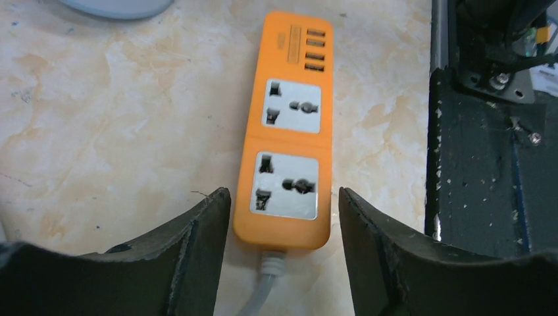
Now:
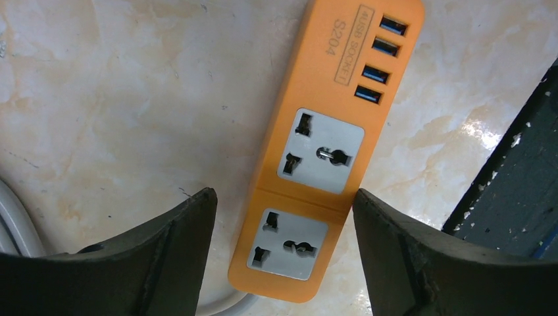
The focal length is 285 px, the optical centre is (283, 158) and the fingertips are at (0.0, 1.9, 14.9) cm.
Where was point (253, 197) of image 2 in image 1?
[245, 145]
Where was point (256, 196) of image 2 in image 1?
[248, 143]
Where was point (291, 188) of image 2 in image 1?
[276, 133]
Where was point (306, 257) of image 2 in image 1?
[308, 193]
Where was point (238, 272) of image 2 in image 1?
[243, 220]
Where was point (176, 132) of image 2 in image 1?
[170, 139]
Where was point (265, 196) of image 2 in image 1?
[255, 142]
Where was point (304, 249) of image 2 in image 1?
[303, 186]
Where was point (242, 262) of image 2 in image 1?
[245, 207]
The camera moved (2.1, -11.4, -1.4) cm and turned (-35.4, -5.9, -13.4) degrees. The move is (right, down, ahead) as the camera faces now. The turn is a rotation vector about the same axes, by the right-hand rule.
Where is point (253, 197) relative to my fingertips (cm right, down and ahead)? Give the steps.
Match in image 1: (245, 145)
Lens distortion: small
Corrected for the turn = (245, 145) rotated by (35.4, 5.9, 13.4) degrees = (299, -70)
Parallax in y = -70 - 197 = -267 px
Pixels from centre = -70 - 158 = -228 px
Depth = (focal length * move down - pixels from centre * move ahead) / parallax = (285 * (-11.4) - (-228) * (-1.4)) / (-267) = (-3249 - 319.2) / (-267) = -3568.2 / (-267) = 13.4 cm
Right of the camera = (x - centre x) * depth / focal length = (253 - 283) * 13.4 / 285 = -1.4 cm
Down from the camera = (y - centre y) * depth / focal length = (197 - 158) * 13.4 / 285 = 1.8 cm
Offset = (right, down, depth) - fingertips = (-1.4, 1.8, 13.4) - (0.0, 1.9, 14.9) = (-1.4, -0.1, -1.5) cm
Is that point where the fingertips would close? maybe
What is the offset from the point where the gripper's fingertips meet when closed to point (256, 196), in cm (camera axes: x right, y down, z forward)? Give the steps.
Match in image 1: (248, 143)
Lens distortion: small
Corrected for the turn = (248, 143) rotated by (35.4, 5.9, 13.4) degrees = (303, -72)
Parallax in y = -72 - 196 = -268 px
Pixels from centre = -72 - 158 = -230 px
Depth = (focal length * move down - pixels from centre * move ahead) / parallax = (285 * (-11.4) - (-230) * (-1.4)) / (-268) = (-3249 - 322) / (-268) = -3571 / (-268) = 13.3 cm
Right of the camera = (x - centre x) * depth / focal length = (256 - 283) * 13.3 / 285 = -1.3 cm
Down from the camera = (y - centre y) * depth / focal length = (196 - 158) * 13.3 / 285 = 1.8 cm
Offset = (right, down, depth) - fingertips = (-1.3, 1.8, 13.3) - (0.0, 1.9, 14.9) = (-1.3, -0.1, -1.6) cm
Is that point where the fingertips would close? maybe
